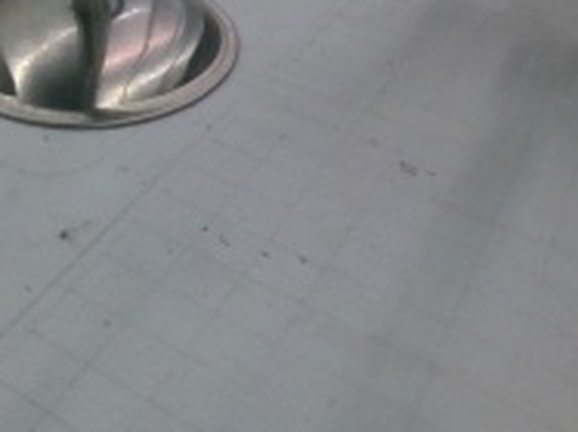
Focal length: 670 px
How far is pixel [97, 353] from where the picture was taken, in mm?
212 millimetres, roughly.
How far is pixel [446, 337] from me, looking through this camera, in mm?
236 millimetres.
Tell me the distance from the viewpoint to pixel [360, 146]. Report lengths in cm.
Maybe 30.4 centimetres.
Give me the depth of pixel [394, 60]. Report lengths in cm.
36.0 centimetres, roughly.
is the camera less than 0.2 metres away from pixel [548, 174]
nope
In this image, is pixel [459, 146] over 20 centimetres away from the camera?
yep
